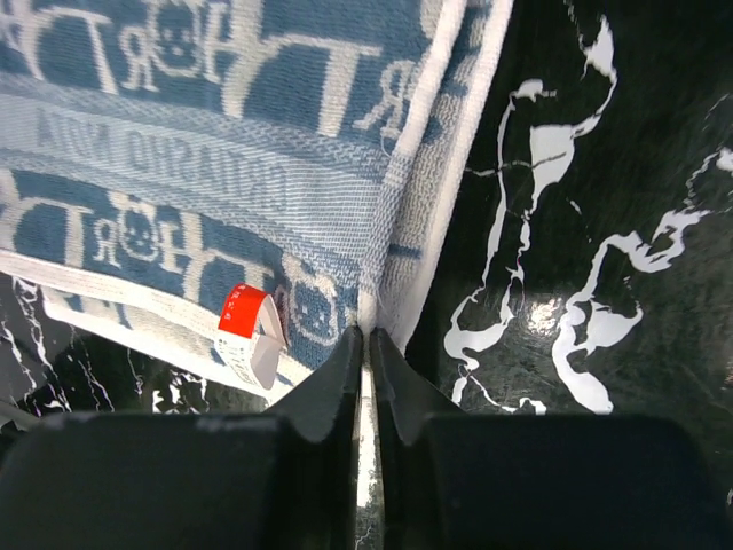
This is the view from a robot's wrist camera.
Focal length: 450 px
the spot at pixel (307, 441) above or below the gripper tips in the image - below
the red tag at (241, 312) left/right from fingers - left: 0.049 meters
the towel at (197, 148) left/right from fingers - left: 0.068 meters
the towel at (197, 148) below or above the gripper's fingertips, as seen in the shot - above
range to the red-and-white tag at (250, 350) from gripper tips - 0.053 meters
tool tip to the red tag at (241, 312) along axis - 0.022 meters
